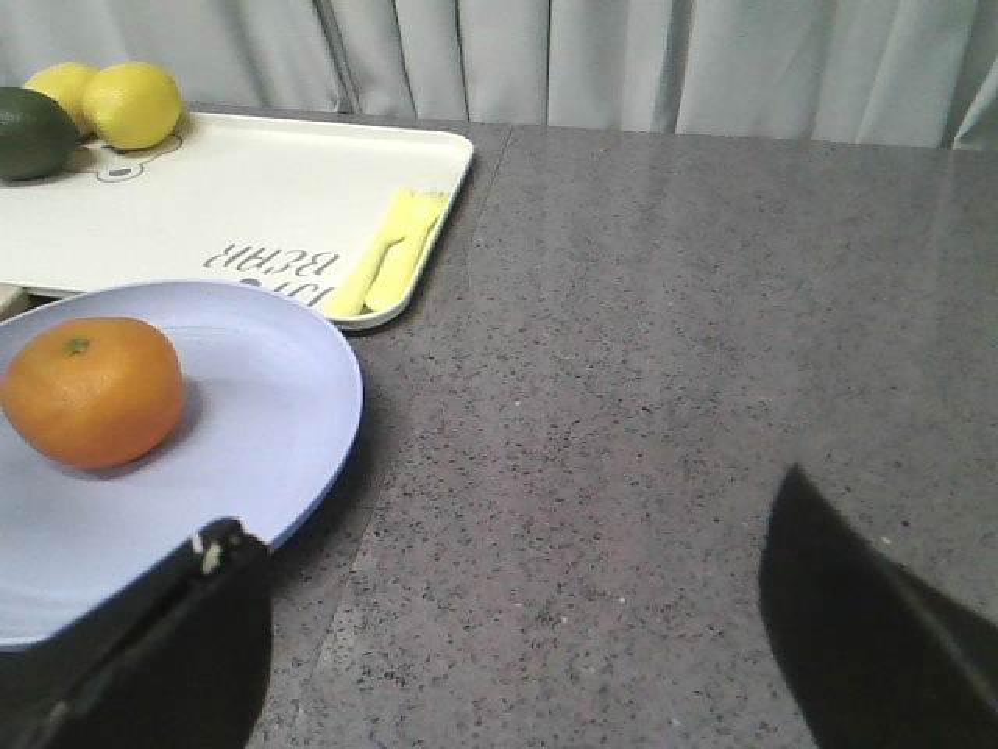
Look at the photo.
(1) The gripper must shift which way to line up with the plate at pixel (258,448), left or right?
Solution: Left
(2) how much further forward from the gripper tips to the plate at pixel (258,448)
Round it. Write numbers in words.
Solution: Nine inches
